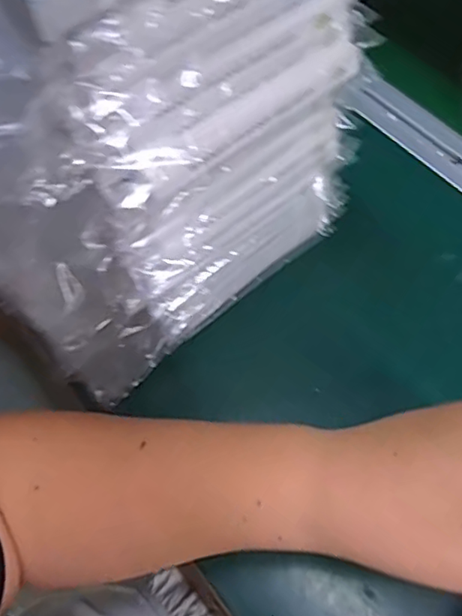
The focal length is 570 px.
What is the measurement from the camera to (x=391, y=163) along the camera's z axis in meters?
0.474

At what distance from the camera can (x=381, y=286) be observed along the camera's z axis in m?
0.496

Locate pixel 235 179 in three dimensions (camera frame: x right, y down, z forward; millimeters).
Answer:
(3, -63, 273)

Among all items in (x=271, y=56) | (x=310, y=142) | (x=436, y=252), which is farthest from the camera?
(x=436, y=252)

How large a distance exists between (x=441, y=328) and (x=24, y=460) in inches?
13.79

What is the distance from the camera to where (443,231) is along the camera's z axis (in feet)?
1.560

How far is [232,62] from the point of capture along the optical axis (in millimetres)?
215

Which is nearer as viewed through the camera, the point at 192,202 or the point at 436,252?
the point at 192,202

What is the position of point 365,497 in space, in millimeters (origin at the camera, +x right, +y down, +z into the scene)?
(53, 74, 225)

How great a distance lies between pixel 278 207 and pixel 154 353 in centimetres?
11.7

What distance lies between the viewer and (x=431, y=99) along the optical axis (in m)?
0.462

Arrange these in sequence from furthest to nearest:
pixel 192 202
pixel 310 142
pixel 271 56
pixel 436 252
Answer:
pixel 436 252 → pixel 310 142 → pixel 192 202 → pixel 271 56

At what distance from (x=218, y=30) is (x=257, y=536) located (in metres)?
0.198

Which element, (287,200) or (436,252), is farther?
(436,252)

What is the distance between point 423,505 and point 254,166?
0.167 metres

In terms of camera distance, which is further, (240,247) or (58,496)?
(240,247)

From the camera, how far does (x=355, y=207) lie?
0.490 m

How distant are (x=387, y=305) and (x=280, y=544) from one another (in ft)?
0.989

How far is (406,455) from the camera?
22.3 centimetres

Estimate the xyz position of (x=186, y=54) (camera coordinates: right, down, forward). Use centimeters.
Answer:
(-1.5, -9.0, 19.6)

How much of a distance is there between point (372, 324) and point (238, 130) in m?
0.303

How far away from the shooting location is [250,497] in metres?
0.239

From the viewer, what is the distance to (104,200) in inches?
8.58
